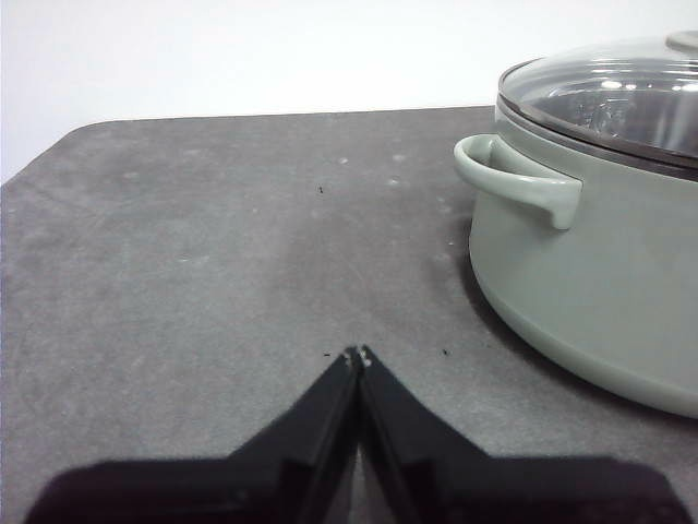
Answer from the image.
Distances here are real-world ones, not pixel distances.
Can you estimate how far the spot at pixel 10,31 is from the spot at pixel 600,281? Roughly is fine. 78cm.
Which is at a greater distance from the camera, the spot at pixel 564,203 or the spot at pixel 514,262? The spot at pixel 514,262.
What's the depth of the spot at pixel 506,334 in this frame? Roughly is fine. 32cm.
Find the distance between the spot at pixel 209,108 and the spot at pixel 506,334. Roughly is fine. 60cm.
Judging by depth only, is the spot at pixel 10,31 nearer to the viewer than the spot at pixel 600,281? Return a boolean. False
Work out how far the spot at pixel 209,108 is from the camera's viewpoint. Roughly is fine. 75cm.
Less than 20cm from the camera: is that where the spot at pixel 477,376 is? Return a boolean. False
